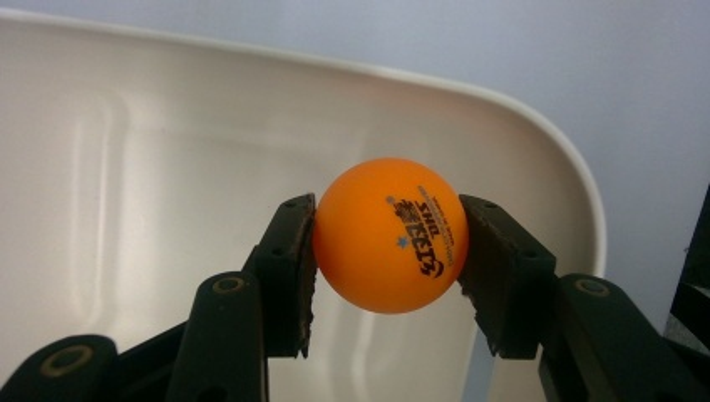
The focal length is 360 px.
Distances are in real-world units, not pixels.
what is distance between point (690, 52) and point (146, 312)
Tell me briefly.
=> Somewhere around 0.378m.
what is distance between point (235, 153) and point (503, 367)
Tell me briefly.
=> Somewhere around 0.227m.
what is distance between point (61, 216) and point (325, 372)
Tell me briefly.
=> Somewhere around 0.207m.
